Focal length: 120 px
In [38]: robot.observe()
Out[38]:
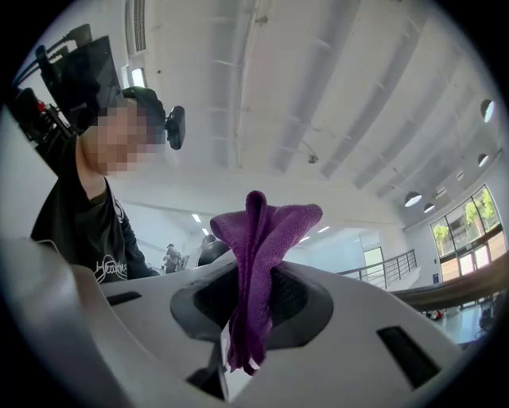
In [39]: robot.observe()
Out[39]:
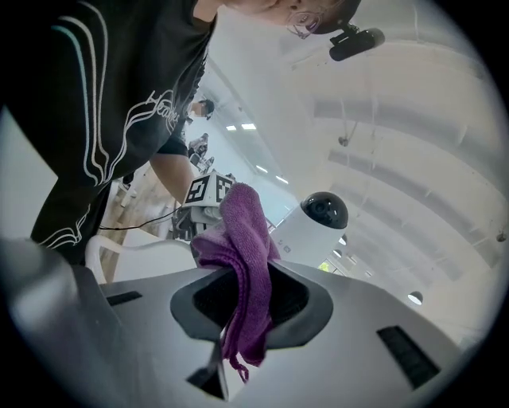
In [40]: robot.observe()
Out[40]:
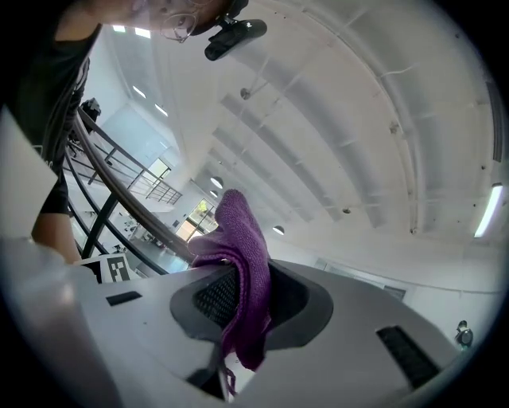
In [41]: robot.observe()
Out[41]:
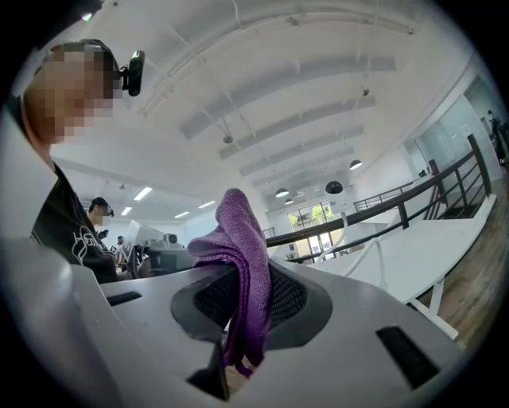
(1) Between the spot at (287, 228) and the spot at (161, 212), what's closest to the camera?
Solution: the spot at (161, 212)
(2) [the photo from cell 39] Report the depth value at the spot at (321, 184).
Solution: about 4.29 metres
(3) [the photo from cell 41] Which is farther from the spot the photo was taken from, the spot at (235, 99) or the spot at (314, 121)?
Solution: the spot at (314, 121)
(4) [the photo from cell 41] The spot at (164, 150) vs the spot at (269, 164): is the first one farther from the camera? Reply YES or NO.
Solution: NO
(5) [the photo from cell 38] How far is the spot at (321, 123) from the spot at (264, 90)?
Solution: about 1.47 metres
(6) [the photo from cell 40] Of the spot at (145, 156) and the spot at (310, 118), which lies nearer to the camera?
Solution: the spot at (310, 118)
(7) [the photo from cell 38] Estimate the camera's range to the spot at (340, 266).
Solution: about 4.58 metres
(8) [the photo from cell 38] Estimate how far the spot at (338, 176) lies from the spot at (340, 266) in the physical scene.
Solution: about 4.29 metres
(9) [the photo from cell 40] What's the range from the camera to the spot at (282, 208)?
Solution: about 6.17 metres
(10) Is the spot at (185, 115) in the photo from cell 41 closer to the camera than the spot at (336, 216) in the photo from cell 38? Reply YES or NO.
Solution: YES
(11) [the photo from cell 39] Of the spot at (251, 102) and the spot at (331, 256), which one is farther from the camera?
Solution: the spot at (331, 256)
